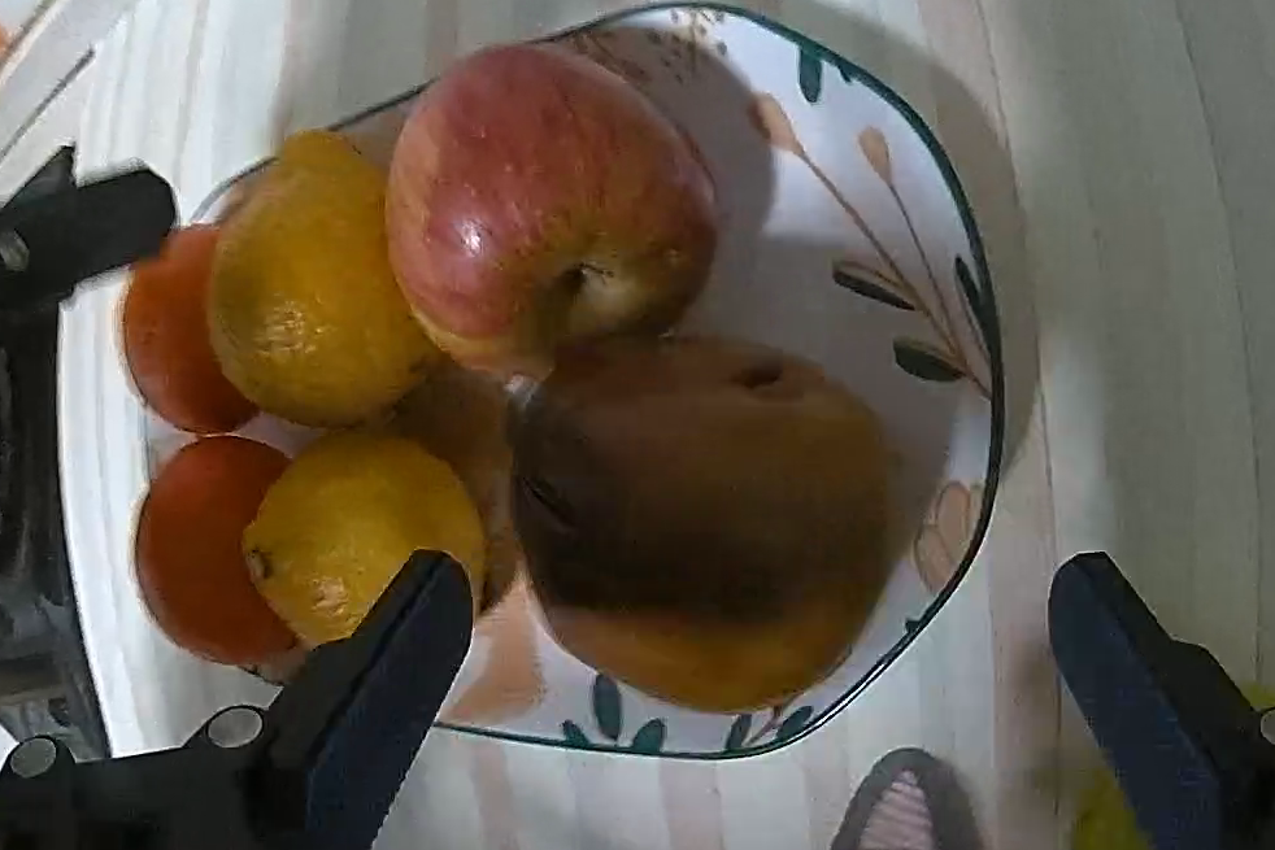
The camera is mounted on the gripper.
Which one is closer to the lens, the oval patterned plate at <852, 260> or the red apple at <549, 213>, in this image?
the red apple
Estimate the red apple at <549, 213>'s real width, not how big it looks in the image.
about 6 centimeters
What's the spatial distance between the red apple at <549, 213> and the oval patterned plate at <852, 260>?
about 6 centimeters
